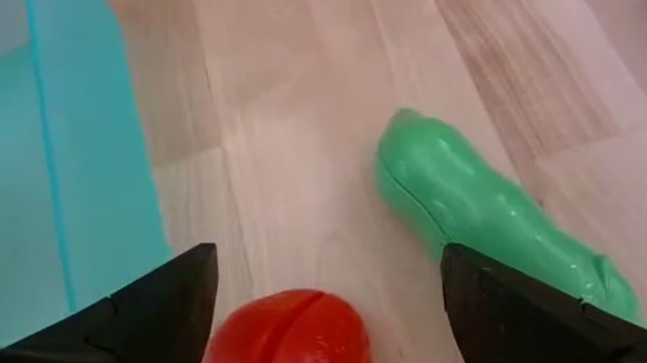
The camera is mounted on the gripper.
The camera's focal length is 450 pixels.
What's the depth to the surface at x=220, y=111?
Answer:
Its depth is about 17.5 centimetres.
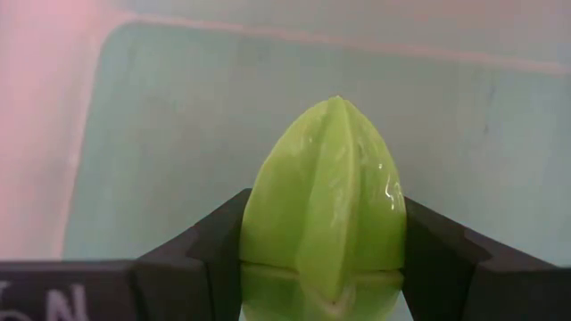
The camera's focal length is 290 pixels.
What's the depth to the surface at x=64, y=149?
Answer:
Its depth is about 13.6 centimetres.
